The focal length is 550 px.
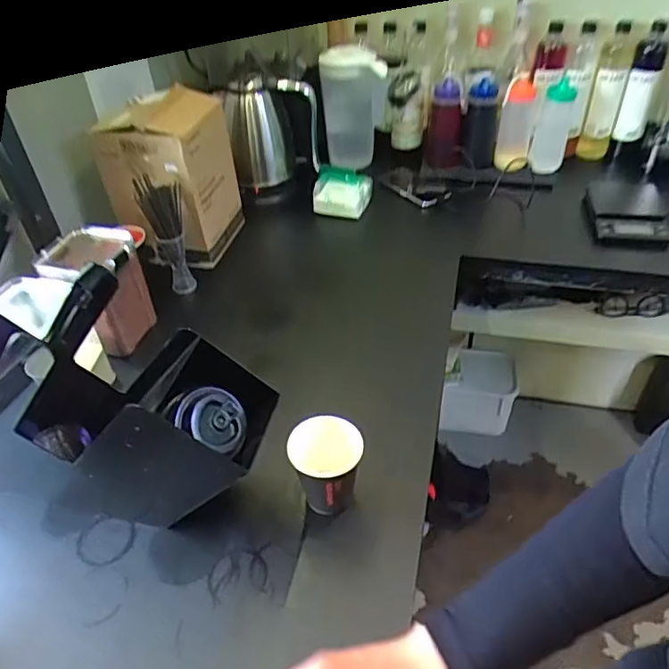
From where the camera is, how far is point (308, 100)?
1009mm

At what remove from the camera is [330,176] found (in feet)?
3.42

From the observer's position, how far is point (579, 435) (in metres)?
1.80

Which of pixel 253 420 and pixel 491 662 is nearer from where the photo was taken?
pixel 491 662

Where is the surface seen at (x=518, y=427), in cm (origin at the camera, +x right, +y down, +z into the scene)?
(60.7, 30.7, 181.0)

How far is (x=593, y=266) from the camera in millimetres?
970

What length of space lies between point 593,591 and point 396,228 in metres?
0.83

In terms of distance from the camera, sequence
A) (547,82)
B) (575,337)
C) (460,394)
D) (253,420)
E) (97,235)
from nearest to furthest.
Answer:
(253,420) → (97,235) → (547,82) → (575,337) → (460,394)

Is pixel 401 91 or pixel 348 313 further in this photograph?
pixel 348 313

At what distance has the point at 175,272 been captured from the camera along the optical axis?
924 millimetres

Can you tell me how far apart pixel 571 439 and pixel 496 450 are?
249mm

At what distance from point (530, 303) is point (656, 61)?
55.2 centimetres

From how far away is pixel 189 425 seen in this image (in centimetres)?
52.8

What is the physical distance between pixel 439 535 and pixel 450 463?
11.64 inches

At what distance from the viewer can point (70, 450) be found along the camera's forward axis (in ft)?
2.22

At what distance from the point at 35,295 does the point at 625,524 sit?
0.72m

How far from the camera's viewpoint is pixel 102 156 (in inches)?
33.96

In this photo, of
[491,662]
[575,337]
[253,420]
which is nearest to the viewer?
[491,662]

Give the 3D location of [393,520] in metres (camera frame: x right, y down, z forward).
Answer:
(0.073, 0.229, 0.676)

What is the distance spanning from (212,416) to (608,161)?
1.12 m

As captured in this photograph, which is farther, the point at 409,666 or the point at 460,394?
the point at 460,394

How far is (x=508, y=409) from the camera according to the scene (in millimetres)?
1751

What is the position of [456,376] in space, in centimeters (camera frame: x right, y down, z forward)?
(38.2, 13.3, 172.1)
